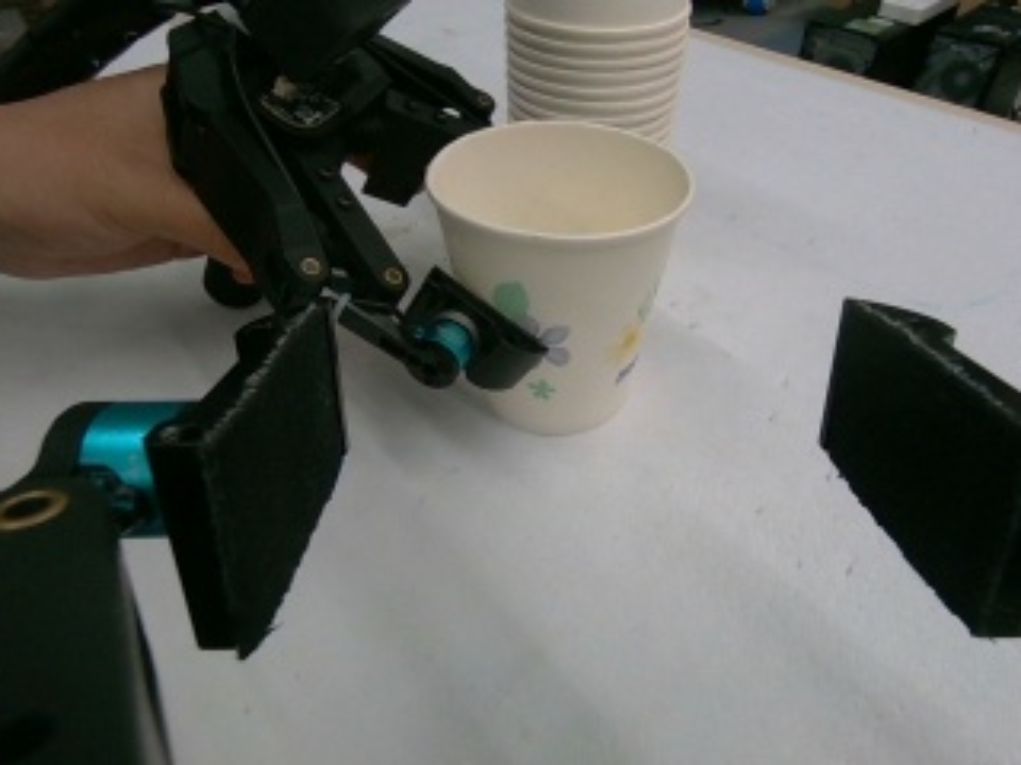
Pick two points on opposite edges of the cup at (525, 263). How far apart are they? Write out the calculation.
Real span ≈ 6.4 cm
Edges: (445, 236), (653, 308)
Span in pixels = √((653 - 445)² + (308 - 236)²) = 220 px
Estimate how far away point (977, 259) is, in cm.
30.4
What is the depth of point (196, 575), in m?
0.072
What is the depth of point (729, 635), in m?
0.179
